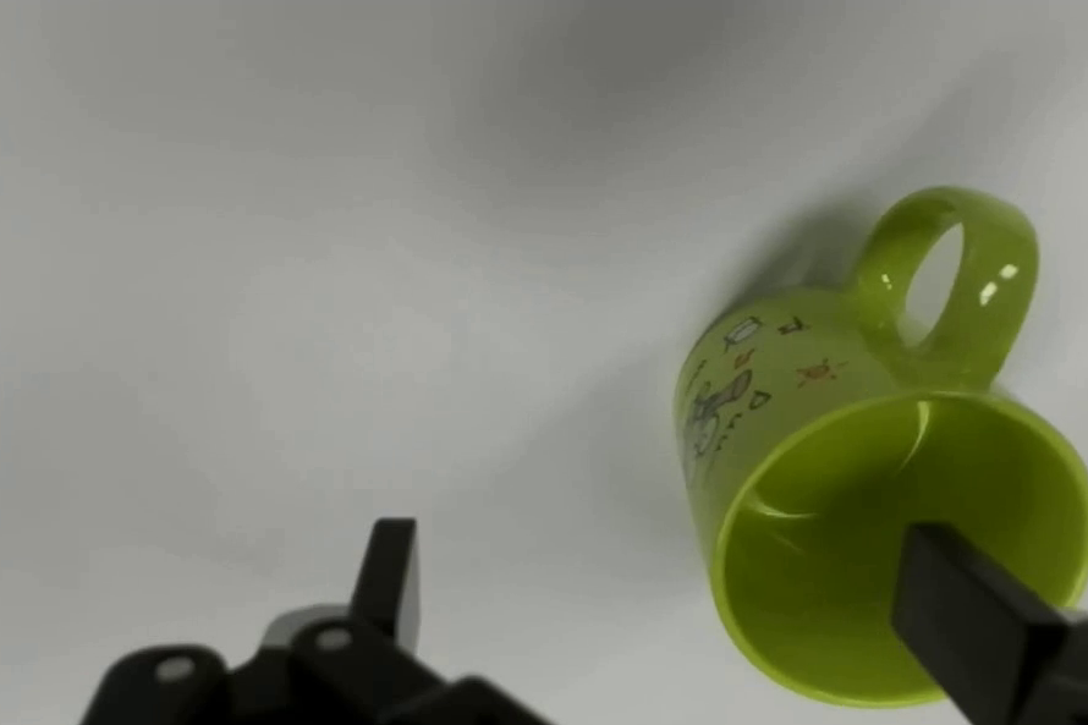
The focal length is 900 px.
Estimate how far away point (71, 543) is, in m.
0.334
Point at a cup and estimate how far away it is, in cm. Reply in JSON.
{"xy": [857, 438], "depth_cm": 27.9}
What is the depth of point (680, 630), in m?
0.330
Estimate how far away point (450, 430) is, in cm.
30.3
